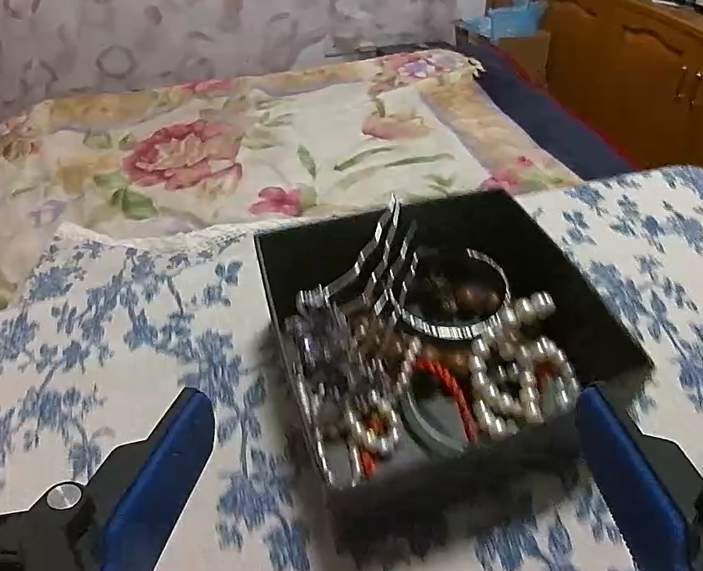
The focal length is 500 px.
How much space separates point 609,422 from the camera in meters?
0.09

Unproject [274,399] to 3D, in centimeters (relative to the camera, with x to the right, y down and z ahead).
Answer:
(-3.6, 5.3, 23.0)

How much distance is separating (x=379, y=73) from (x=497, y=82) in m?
0.31

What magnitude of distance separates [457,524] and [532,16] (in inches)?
75.10

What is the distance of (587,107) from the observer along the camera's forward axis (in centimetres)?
157.6

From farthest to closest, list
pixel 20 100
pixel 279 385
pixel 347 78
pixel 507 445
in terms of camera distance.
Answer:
pixel 20 100, pixel 347 78, pixel 279 385, pixel 507 445

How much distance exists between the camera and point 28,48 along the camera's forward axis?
4.863 ft

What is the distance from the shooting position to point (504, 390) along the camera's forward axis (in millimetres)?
215

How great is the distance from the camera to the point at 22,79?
154.8 cm

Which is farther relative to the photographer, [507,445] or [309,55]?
[309,55]

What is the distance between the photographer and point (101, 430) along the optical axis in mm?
215

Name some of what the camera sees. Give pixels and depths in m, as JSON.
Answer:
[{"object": "blue-flowered cloth", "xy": [683, 288], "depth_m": 0.268}]

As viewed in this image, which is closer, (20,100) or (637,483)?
(637,483)

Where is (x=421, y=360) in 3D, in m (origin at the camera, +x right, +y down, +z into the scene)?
(0.030, 0.033, 0.218)

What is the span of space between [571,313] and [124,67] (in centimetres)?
197.7

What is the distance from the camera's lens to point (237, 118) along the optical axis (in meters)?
1.07

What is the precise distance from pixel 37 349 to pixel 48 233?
0.61 metres

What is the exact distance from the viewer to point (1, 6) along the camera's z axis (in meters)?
1.33
